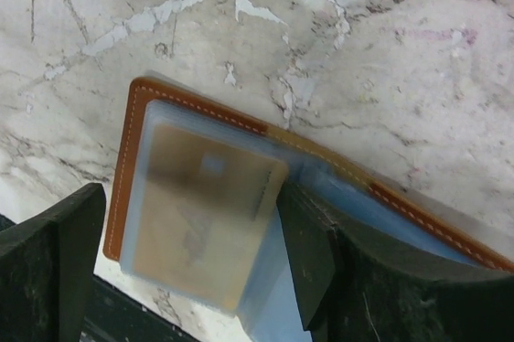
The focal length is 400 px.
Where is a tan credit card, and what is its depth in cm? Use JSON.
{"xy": [212, 187], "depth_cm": 16.2}
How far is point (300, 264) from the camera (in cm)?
12.2
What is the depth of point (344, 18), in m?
0.128
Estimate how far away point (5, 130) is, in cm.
21.3
